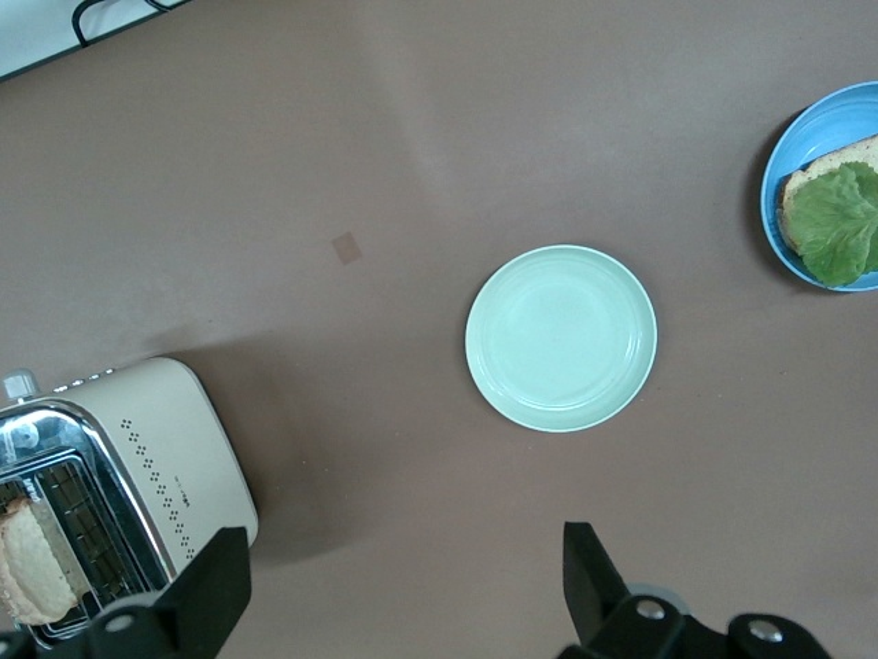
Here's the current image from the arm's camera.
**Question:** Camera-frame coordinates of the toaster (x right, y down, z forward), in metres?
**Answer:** -0.270, 0.103, 0.440

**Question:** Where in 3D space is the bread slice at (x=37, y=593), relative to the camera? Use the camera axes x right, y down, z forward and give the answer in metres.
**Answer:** -0.323, 0.206, 0.421

